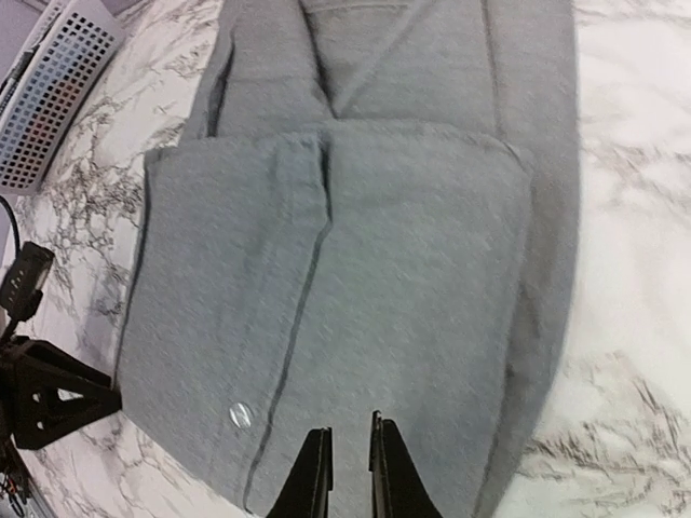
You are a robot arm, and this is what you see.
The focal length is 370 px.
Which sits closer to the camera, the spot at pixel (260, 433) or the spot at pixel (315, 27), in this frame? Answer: spot at pixel (260, 433)
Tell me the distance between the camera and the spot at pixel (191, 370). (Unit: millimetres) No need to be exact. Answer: 194
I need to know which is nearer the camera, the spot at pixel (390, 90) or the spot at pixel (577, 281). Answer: spot at pixel (577, 281)
